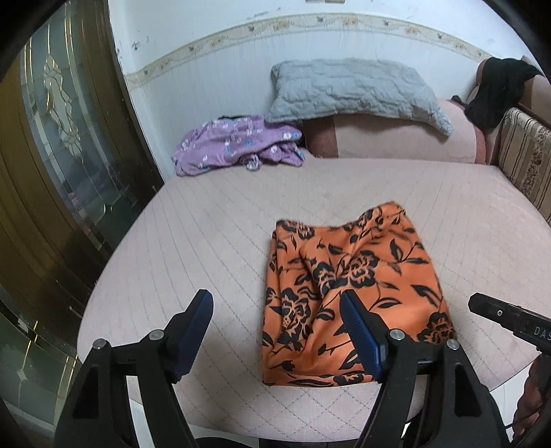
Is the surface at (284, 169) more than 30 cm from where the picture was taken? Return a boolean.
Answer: True
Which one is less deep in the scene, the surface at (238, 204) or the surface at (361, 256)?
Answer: The surface at (361, 256)
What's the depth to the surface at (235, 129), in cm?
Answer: 66.4 cm
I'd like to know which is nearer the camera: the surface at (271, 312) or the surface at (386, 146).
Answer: The surface at (271, 312)
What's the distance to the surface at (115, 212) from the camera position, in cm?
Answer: 79.4 cm
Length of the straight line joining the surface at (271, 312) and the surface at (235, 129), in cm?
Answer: 63.9 cm
